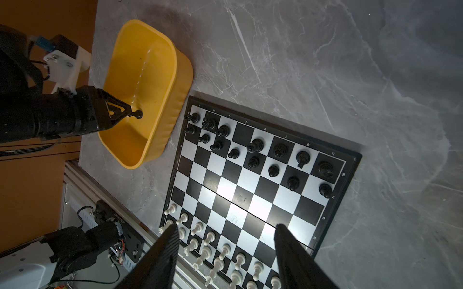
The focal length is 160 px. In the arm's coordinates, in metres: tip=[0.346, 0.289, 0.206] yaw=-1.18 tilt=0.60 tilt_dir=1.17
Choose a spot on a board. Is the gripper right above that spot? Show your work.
Board: at (229, 196)
Where the gripper would land: (272, 170)
Error right in the picture ~ -0.076 m
Error up in the picture ~ -0.052 m
Picture right, in the arm's axes = (cos(yaw), sin(yaw)) = (cos(-1.18), sin(-1.18)) = (0.381, -0.925)
Picture up, in the arm's axes = (-sin(yaw), cos(yaw)) = (0.925, 0.381)
Move = error right * picture right + error up * picture up = -0.076 * (0.381, -0.925) + (-0.052) * (0.925, 0.381) = (-0.077, 0.050) m
Target = tip + move = (0.346, 0.289) + (-0.077, 0.050) = (0.269, 0.339) m
Length of the move = sqrt((-0.077)**2 + 0.050**2) = 0.092 m
Lined up (within 0.02 m)? 0.092 >= 0.02, so no
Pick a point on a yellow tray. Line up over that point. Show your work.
Yellow tray: at (150, 70)
Where the gripper would land: (272, 170)
Error right in the picture ~ -0.269 m
Error up in the picture ~ 0.182 m
Picture right, in the arm's axes = (cos(yaw), sin(yaw)) = (cos(-1.18), sin(-1.18)) = (0.381, -0.925)
Picture up, in the arm's axes = (-sin(yaw), cos(yaw)) = (0.925, 0.381)
Move = error right * picture right + error up * picture up = -0.269 * (0.381, -0.925) + 0.182 * (0.925, 0.381) = (0.066, 0.318) m
Target = tip + move = (0.346, 0.289) + (0.066, 0.318) = (0.412, 0.607) m
Length of the move = sqrt(0.066**2 + 0.318**2) = 0.325 m
Lined up before moving (within 0.02 m)? 0.325 >= 0.02, so no
